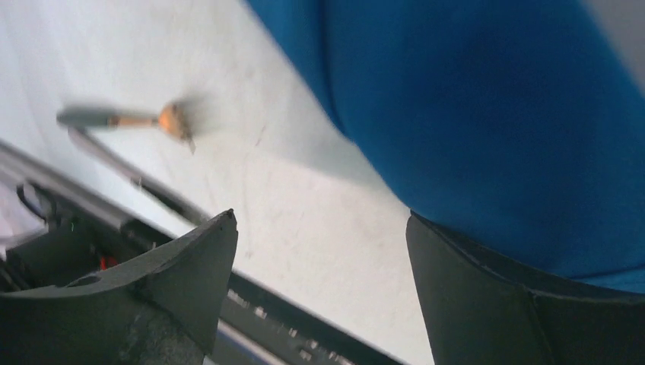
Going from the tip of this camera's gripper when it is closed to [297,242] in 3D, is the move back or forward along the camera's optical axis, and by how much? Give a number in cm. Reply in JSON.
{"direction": "forward", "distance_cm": 5.0}

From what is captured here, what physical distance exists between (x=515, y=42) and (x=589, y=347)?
3.40 inches

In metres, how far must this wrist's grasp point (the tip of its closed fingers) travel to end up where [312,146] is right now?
0.039

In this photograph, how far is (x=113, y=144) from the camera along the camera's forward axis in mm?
267

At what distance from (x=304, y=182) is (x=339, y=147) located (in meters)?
0.032

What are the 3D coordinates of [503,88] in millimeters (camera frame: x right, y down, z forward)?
(59, -31, 108)

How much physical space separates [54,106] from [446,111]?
34.1 cm

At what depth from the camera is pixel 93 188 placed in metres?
0.322

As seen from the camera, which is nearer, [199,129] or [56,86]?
[199,129]

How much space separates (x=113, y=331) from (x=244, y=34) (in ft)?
0.461

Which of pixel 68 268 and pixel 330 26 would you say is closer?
pixel 330 26

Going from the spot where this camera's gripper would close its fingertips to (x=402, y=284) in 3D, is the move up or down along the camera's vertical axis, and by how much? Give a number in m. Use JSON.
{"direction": "down", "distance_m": 0.036}

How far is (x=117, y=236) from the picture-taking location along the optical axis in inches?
12.37

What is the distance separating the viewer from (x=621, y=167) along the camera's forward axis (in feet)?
0.330

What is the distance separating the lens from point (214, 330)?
0.120 meters

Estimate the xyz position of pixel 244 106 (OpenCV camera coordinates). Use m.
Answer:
(-0.044, -0.042, 0.178)

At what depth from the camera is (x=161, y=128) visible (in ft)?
0.734

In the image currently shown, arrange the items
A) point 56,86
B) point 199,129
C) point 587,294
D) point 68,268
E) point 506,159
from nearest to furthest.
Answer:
point 587,294, point 506,159, point 199,129, point 56,86, point 68,268

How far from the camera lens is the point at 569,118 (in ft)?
0.336

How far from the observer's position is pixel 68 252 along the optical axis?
318 millimetres

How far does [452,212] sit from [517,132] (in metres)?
0.039

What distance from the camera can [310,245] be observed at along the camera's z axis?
0.637 ft

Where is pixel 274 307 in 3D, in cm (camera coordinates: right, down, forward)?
(-3.7, 9.2, 24.0)

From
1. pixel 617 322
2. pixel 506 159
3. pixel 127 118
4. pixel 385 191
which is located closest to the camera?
pixel 617 322

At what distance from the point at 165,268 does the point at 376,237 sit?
0.107 metres

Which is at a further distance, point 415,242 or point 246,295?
point 246,295

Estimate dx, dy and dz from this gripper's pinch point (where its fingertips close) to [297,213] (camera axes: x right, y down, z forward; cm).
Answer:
(-1.4, 0.1, 4.0)
